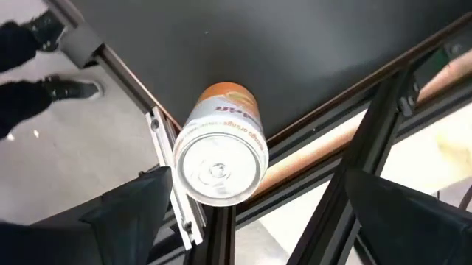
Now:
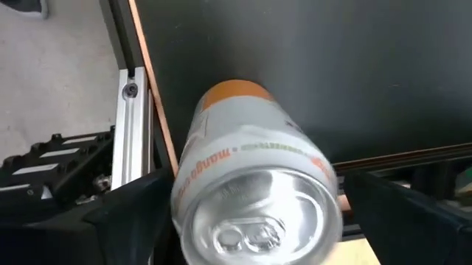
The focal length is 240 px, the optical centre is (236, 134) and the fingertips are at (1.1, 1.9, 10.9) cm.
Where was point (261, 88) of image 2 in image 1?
[229, 84]
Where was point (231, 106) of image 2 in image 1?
[195, 110]
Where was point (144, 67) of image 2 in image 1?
[156, 106]
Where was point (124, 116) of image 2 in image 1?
[157, 142]
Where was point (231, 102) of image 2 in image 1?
[198, 105]
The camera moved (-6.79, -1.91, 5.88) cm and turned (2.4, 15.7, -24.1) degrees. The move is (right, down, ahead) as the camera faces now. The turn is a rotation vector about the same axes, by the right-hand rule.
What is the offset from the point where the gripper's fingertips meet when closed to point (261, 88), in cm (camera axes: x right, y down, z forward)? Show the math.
In image 1: (229, 84)
Lens distortion: small
Corrected for the turn = (229, 84) rotated by (-2.4, -15.7, 24.1) degrees = (183, 80)
Disparity in x = 183 - 261 = -78 px
Pixels from centre = 183 - 236 = -53 px
Depth = (focal length * move right - pixels from centre * move ahead) / disparity = (240 * (-6.79) - (-53) * 5.88) / (-78) = (-1629.6 - (-311.64)) / (-78) = -1317.96 / (-78) = 16.9 cm
Right of the camera = (x - centre x) * depth / focal length = (261 - 236) * 16.9 / 240 = 1.8 cm
Down from the camera = (y - centre y) * depth / focal length = (88 - 134) * 16.9 / 240 = -3.2 cm
Offset = (right, down, depth) - fingertips = (1.8, -3.2, 16.9) - (1.1, 1.9, 10.9) = (0.7, -5.1, 6.0) cm
Between the fingers? no
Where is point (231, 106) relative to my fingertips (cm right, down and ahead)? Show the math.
In image 1: (195, 110)
Lens distortion: small
Corrected for the turn = (195, 110) rotated by (-2.4, -15.7, 24.1) degrees = (137, 88)
Disparity in x = 137 - 231 = -94 px
Pixels from centre = 137 - 236 = -99 px
Depth = (focal length * move right - pixels from centre * move ahead) / disparity = (240 * (-6.79) - (-99) * 5.88) / (-94) = (-1629.6 - (-582.12)) / (-94) = -1047.48 / (-94) = 11.1 cm
Right of the camera = (x - centre x) * depth / focal length = (231 - 236) * 11.1 / 240 = -0.2 cm
Down from the camera = (y - centre y) * depth / focal length = (106 - 134) * 11.1 / 240 = -1.3 cm
Offset = (right, down, depth) - fingertips = (-0.2, -1.3, 11.1) - (1.1, 1.9, 10.9) = (-1.3, -3.2, 0.2) cm
Between the fingers? no
